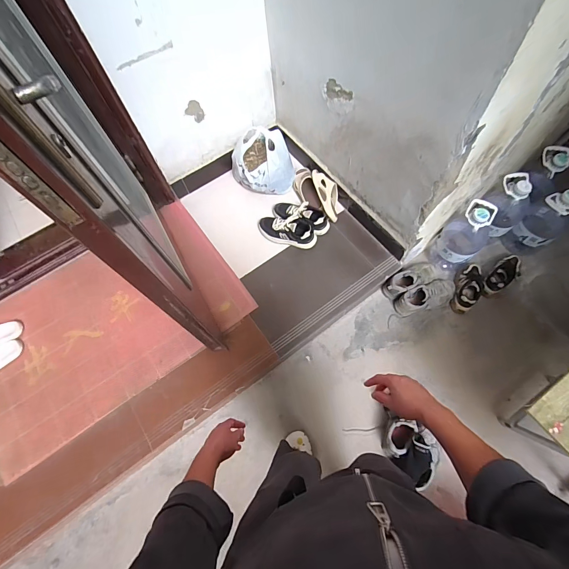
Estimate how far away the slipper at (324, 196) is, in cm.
159.9
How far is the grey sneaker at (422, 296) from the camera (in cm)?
149.2
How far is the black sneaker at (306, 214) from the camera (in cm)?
157.3
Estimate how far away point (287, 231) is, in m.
1.492
